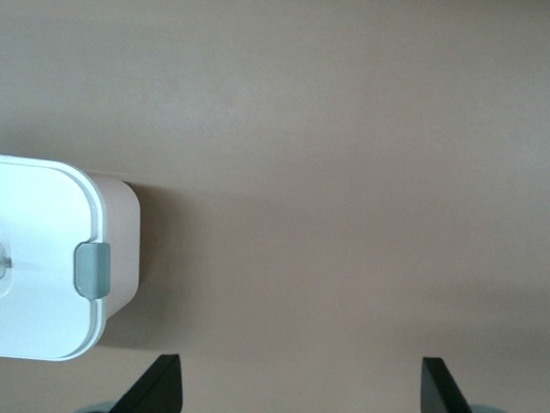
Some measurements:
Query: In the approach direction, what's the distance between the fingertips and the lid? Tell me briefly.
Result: About 30.0 centimetres along the axis.
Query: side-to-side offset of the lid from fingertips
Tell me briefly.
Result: 30.8 centimetres to the left, roughly.
